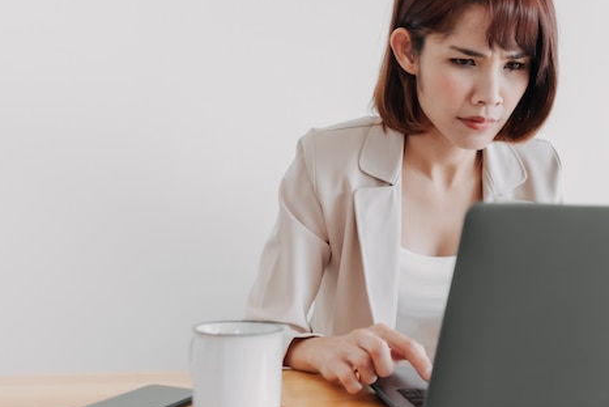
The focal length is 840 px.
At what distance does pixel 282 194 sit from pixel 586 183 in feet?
3.52

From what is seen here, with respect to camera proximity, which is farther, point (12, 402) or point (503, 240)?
point (12, 402)

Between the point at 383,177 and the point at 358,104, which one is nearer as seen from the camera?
the point at 383,177

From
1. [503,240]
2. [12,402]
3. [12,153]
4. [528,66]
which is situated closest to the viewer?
[503,240]

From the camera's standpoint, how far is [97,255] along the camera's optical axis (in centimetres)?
208

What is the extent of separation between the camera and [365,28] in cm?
219

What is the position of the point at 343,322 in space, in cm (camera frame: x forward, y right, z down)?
(165, 8, 23)

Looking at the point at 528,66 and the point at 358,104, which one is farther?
the point at 358,104

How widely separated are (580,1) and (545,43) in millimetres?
886

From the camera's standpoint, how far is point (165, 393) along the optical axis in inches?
41.5

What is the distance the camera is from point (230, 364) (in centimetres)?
85

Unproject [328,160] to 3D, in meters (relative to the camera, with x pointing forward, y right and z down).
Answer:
(1.66, 0.05, -0.09)

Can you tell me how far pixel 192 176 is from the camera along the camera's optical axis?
6.89 ft

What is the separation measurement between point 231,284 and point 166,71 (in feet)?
1.84

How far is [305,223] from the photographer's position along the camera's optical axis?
164 centimetres

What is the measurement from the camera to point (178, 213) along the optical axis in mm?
2111

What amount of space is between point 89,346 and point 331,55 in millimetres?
956

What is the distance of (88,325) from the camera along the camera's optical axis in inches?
82.4

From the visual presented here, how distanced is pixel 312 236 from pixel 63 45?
2.72 ft

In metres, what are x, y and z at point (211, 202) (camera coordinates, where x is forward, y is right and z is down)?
(2.12, -0.24, 0.00)

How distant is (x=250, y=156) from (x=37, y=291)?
24.2 inches

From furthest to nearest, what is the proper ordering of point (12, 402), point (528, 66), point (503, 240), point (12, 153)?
point (12, 153) → point (528, 66) → point (12, 402) → point (503, 240)

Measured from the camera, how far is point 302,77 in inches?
84.6
